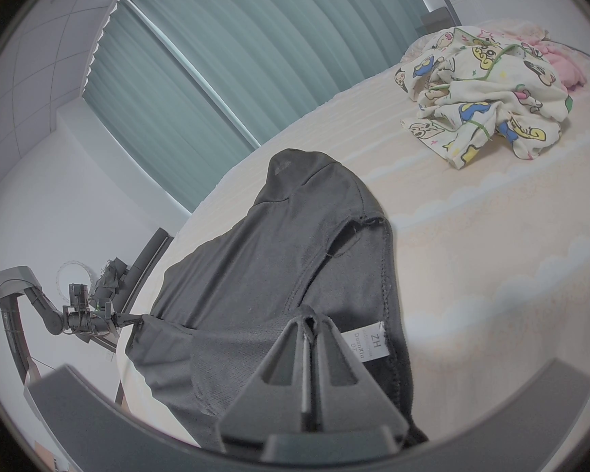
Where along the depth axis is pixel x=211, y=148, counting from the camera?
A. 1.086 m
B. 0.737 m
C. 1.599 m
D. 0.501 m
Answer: C
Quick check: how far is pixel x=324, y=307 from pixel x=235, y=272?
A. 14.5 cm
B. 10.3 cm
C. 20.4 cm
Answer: A
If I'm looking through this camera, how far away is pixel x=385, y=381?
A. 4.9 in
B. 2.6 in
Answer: B
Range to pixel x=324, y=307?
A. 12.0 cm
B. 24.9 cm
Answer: A
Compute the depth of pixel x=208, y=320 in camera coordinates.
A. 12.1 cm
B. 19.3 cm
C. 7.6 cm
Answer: B
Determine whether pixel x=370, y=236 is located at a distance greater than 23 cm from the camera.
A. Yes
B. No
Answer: B
